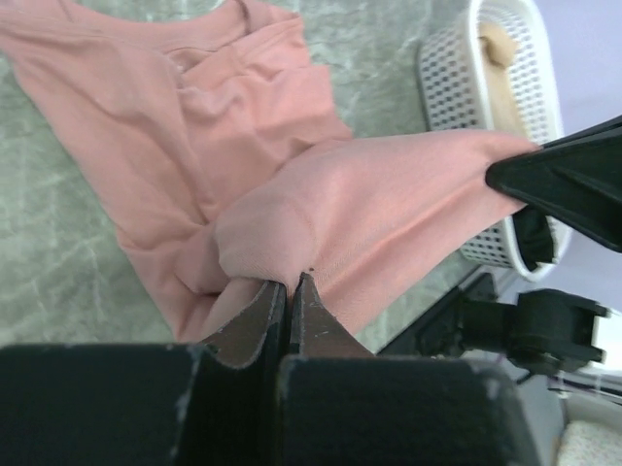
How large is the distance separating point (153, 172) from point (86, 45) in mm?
81

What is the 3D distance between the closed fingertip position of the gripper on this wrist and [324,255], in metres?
0.016

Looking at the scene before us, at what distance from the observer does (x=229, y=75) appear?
0.290 m

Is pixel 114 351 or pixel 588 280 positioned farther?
pixel 588 280

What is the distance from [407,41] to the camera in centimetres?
46.2

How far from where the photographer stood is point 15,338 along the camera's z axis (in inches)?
8.13

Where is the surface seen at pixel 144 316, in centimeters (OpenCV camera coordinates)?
(-11.0, 5.4, 25.1)

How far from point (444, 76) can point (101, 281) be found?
404mm

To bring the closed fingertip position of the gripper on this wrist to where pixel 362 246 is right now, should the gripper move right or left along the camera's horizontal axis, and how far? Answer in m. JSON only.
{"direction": "right", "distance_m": 0.029}

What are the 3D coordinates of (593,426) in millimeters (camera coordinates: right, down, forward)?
(574, 387, 762)

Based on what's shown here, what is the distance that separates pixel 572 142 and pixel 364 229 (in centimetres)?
12.9

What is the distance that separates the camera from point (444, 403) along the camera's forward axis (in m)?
0.031

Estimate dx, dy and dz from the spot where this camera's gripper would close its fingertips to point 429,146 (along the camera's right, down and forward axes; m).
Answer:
(0.070, -0.066, 0.056)

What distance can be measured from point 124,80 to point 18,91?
57 millimetres

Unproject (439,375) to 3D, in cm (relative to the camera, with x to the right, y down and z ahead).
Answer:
(1.1, 1.2, 3.2)

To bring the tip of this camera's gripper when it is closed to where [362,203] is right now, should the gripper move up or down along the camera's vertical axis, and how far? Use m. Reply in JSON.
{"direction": "up", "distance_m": 0.032}

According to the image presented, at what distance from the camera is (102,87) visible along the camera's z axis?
225 mm

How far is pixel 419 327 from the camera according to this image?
0.449 metres

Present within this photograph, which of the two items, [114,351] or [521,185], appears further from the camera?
[521,185]

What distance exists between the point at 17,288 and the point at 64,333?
1.40 inches

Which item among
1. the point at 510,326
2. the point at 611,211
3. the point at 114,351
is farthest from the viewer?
the point at 510,326

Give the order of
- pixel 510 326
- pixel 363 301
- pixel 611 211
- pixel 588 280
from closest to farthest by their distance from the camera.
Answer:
1. pixel 363 301
2. pixel 611 211
3. pixel 510 326
4. pixel 588 280

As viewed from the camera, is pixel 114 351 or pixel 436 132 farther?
pixel 436 132

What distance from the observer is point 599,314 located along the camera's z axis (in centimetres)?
38.5

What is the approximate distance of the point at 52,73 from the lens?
0.725 feet

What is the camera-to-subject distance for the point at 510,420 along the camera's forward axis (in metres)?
0.030

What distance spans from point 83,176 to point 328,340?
8.44 inches
